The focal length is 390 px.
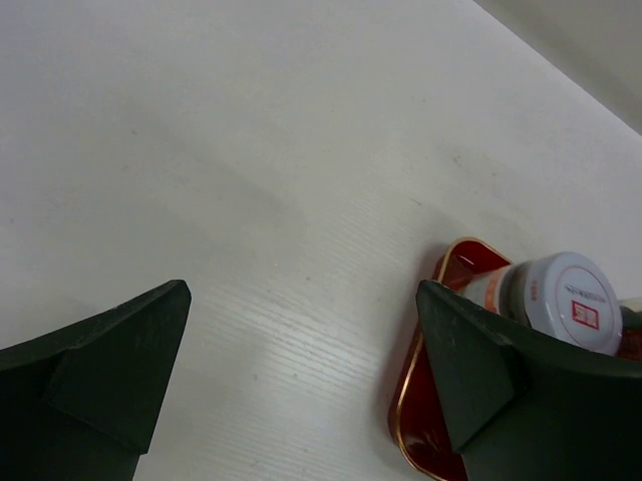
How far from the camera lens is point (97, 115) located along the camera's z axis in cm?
23.1

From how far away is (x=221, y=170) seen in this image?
0.25 meters

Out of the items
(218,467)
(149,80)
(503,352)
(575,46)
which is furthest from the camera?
(575,46)

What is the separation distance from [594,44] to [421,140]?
0.30 meters

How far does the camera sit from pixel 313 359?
0.24 meters

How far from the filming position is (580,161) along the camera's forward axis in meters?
0.41

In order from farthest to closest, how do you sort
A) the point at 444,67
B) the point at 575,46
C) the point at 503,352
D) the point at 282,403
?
1. the point at 575,46
2. the point at 444,67
3. the point at 282,403
4. the point at 503,352

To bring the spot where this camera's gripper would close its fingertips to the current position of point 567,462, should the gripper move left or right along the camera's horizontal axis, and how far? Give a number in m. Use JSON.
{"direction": "right", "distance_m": 0.048}

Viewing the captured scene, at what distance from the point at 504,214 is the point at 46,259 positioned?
34.2 cm

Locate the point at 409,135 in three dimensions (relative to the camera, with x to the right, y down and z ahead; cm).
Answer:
(8.0, -9.2, 32.6)

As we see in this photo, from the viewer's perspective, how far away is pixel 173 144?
0.24m

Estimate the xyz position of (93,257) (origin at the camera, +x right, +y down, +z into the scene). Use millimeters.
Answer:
(-119, 6, 210)

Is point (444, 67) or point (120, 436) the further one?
point (444, 67)

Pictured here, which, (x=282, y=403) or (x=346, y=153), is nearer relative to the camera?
(x=282, y=403)

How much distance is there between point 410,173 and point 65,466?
0.29 meters

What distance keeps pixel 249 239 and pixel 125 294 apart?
77 mm

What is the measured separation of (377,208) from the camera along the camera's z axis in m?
0.29

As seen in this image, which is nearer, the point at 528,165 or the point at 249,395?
the point at 249,395

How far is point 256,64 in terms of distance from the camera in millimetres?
285

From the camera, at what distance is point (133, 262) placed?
0.22 m

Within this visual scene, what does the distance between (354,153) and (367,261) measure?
3.30 inches

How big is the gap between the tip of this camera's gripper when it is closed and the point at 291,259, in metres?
0.11

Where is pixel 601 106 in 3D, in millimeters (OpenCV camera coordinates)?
(345, -167, 464)

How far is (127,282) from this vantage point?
21.4 centimetres

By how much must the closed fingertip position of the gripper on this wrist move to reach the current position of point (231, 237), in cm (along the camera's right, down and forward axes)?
(-4.6, -2.2, 9.4)

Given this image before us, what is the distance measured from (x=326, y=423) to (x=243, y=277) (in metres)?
0.10

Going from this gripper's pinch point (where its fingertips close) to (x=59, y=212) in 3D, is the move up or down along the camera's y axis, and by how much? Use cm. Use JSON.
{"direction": "up", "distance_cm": 3.5}
